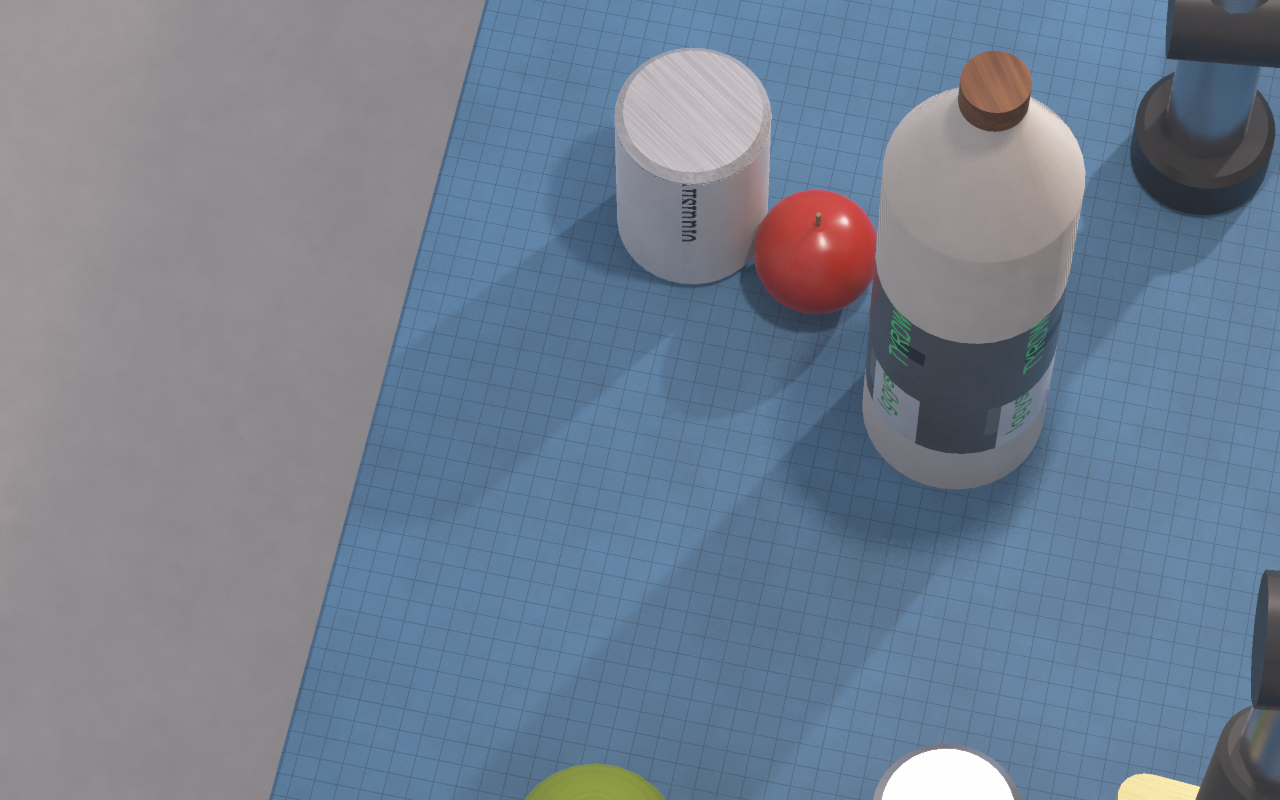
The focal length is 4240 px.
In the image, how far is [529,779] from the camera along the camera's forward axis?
1970 mm

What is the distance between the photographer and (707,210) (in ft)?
6.598

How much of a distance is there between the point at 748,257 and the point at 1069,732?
287 mm

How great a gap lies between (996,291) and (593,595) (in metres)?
0.278

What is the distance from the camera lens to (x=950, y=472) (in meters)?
2.016

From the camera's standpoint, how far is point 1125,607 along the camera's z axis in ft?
6.579

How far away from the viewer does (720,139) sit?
1.992 m

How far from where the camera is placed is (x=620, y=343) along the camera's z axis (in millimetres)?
2069

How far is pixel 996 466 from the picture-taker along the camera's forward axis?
202.0 centimetres

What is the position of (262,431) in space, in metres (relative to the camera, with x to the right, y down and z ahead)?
(-0.276, 0.023, 3.101)

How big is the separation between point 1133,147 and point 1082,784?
13.03 inches

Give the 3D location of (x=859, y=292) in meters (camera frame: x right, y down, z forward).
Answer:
(0.106, -0.052, 2.049)

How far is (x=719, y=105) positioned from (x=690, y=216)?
0.182 feet

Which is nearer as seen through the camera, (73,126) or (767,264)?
(767,264)

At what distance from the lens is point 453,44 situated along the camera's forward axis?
3.243 m

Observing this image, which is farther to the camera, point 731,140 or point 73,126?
point 73,126

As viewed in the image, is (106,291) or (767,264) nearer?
(767,264)
